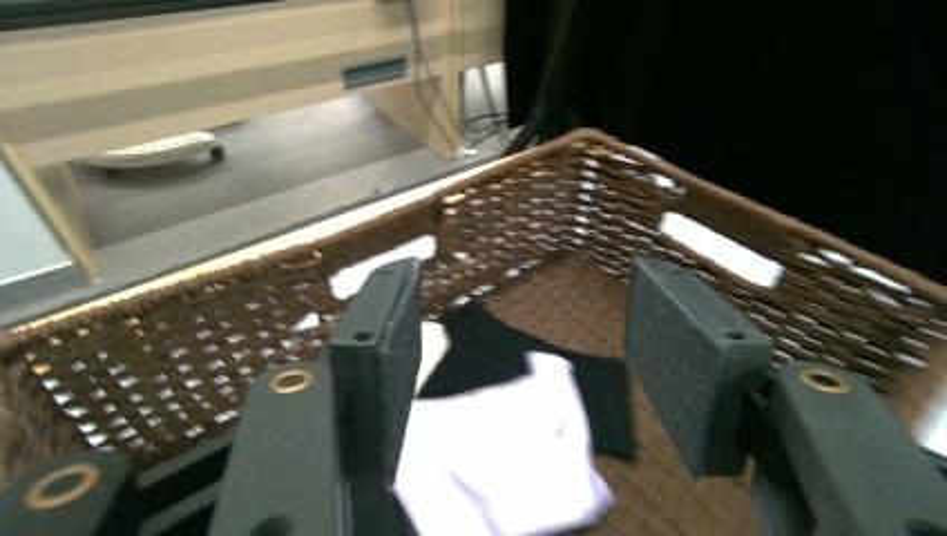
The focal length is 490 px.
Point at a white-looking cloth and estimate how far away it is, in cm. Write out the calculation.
Position in the image: (503, 447)
Opposite edges: (397, 489), (591, 429)
Size in pixels = sqrt((591 - 397)**2 + (489 - 429)**2) = 203 px
Physical size ~ 11.4 cm
Depth = focal length * physical size / size in pixels = 490 * 11.4 / 203 = 27.5 cm
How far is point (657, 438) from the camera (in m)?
0.303
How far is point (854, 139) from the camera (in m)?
1.012
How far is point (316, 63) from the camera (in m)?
1.375
